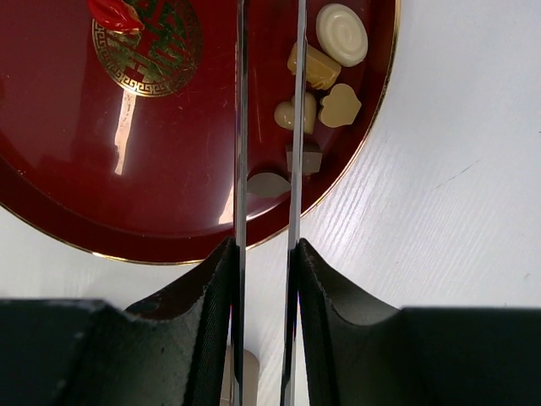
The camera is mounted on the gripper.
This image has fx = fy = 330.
Q: Which way should the camera turn, left or right, for the plate at x=117, y=123 to leave the frame before whatever is at the centre of the current view does?
A: right
Q: After a horizontal flip of this frame, like a selfie preview, where would the plate at x=117, y=123 appear: left or right?
A: right
